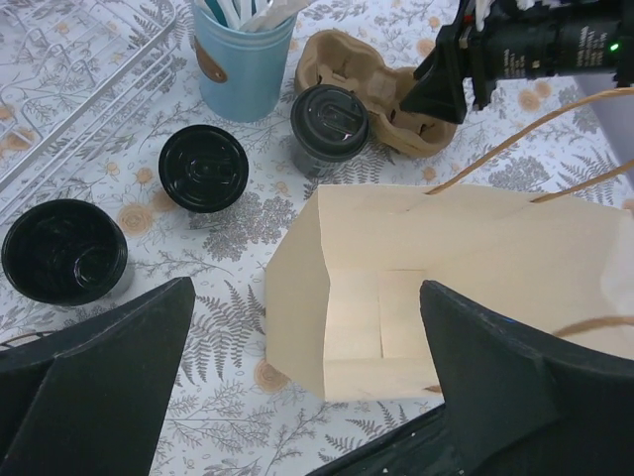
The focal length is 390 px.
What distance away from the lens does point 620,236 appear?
0.832 ft

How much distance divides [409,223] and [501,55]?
0.190 meters

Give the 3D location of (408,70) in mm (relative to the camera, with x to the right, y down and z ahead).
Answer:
(128, -220, 498)

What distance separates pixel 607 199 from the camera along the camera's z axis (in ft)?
1.987

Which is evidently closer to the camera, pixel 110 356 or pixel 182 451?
pixel 110 356

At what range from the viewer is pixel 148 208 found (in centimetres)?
45.7

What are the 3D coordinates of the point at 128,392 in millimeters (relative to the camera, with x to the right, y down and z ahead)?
(-46, 38, 97)

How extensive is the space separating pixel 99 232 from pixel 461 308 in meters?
0.354

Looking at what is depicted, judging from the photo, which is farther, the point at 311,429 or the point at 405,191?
the point at 311,429

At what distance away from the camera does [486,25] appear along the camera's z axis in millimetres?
337

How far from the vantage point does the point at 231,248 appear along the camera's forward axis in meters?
0.466

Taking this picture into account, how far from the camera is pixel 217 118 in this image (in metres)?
0.502

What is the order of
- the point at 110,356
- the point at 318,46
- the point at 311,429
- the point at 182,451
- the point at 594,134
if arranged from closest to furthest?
the point at 110,356, the point at 182,451, the point at 311,429, the point at 318,46, the point at 594,134

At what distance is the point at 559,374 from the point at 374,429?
1.419 feet

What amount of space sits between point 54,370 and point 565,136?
739mm

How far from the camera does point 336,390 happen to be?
7.74 inches

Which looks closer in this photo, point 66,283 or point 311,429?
point 66,283

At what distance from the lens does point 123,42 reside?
19.66 inches

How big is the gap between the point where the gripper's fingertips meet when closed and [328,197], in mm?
86

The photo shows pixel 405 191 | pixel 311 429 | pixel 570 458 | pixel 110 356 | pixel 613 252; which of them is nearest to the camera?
pixel 570 458

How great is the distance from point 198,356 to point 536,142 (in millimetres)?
582

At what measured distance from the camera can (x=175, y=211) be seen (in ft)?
1.519

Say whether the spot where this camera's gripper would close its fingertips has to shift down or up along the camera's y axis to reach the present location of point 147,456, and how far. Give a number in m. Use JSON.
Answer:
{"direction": "down", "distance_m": 0.043}

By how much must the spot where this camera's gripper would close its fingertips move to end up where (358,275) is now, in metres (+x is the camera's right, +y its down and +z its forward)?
(0.063, 0.024, 0.340)

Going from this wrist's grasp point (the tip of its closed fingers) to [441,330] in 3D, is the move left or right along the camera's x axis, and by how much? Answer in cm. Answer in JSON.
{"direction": "right", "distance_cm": 4.5}

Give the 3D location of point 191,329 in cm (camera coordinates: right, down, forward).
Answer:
(-13.2, 9.9, 43.6)

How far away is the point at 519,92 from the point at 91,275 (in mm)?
665
